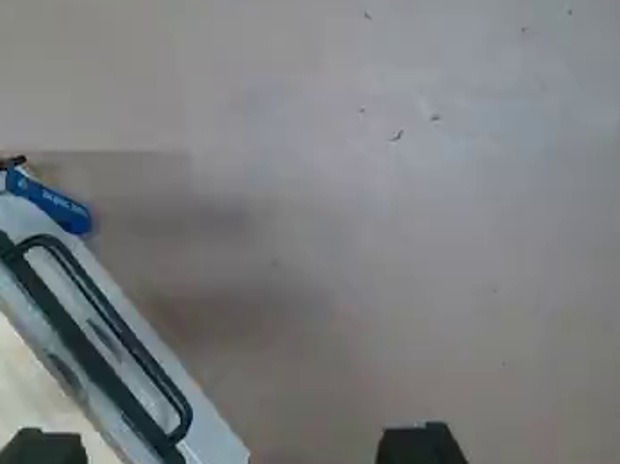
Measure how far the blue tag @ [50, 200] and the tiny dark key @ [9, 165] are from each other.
Close to 1.6 inches.
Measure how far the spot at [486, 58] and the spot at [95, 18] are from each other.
Close to 13.1 inches.
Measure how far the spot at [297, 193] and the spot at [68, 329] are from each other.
Close to 9.3 inches.
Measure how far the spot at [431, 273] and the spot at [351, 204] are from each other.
Close to 3.6 inches.
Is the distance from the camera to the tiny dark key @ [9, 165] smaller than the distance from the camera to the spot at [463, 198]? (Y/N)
Y
